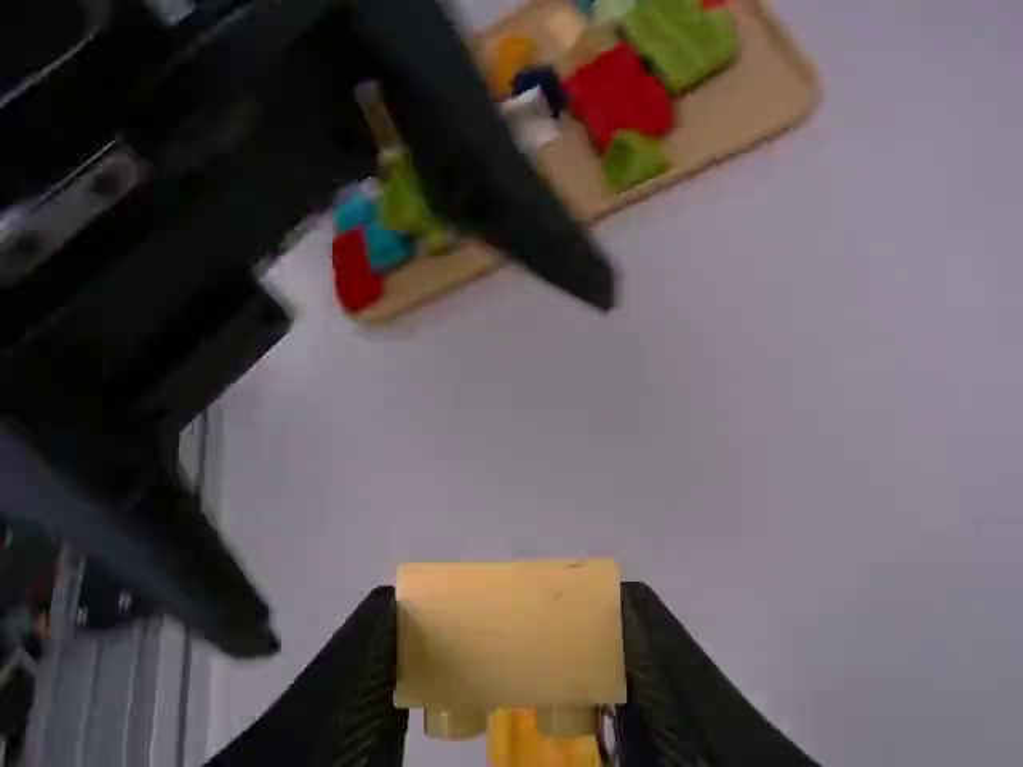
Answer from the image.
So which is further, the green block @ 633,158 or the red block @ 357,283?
The red block lies farther out.
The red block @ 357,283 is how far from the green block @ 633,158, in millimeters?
approx 228 millimeters
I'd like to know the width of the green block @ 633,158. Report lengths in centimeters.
Maybe 4.2 centimeters.
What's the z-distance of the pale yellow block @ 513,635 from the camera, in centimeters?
8.5 centimeters.
